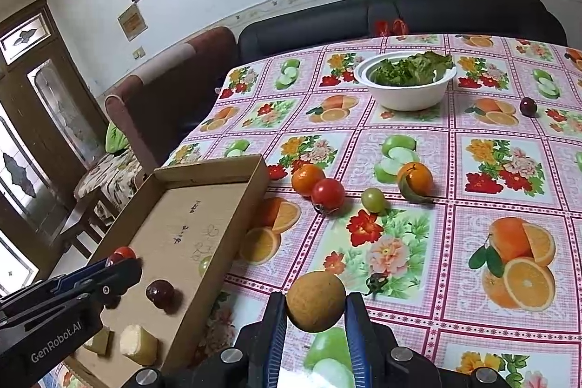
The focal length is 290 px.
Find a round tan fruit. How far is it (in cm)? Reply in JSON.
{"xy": [314, 298], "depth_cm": 11.3}
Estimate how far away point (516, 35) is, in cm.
88.1
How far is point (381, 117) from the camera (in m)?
0.369
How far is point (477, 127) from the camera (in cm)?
29.9
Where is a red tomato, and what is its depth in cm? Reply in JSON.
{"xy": [327, 195], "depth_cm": 26.6}
